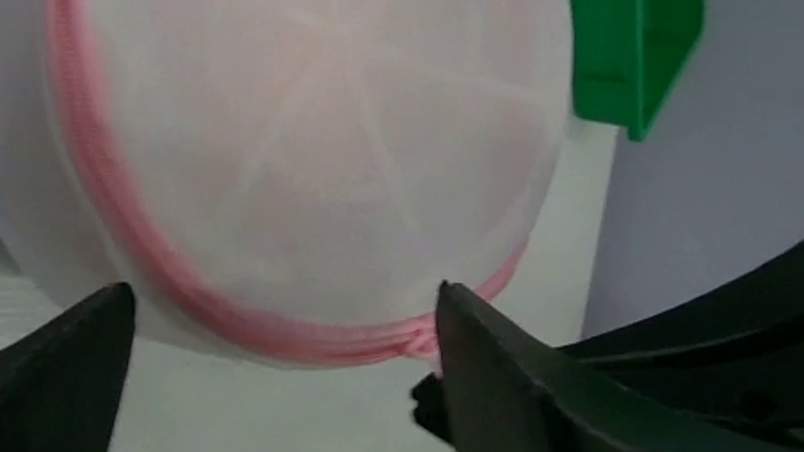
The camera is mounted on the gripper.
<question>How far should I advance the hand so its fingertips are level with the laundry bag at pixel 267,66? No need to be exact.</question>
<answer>about 4 centimetres</answer>
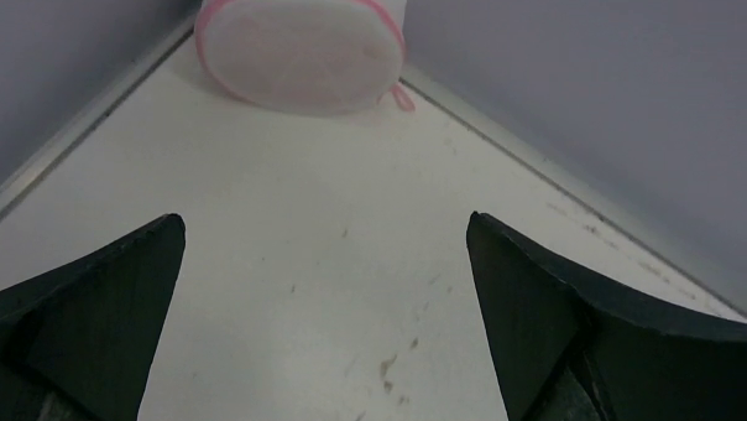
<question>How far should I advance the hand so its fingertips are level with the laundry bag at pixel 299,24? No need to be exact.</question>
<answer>about 20 centimetres</answer>
